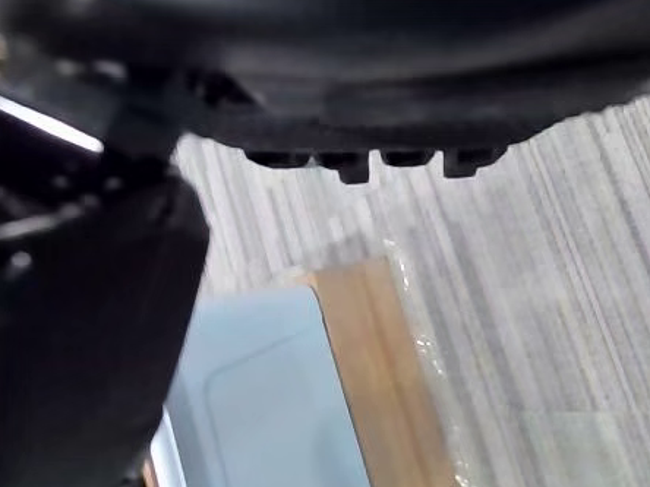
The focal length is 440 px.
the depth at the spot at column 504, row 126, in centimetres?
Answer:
6.7 centimetres.
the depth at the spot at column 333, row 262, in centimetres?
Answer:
111.6 centimetres.
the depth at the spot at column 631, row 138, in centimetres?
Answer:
58.0 centimetres.
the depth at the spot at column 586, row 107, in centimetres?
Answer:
6.2 centimetres.
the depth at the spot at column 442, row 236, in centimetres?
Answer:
84.5 centimetres.
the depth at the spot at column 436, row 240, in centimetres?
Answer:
85.6 centimetres.
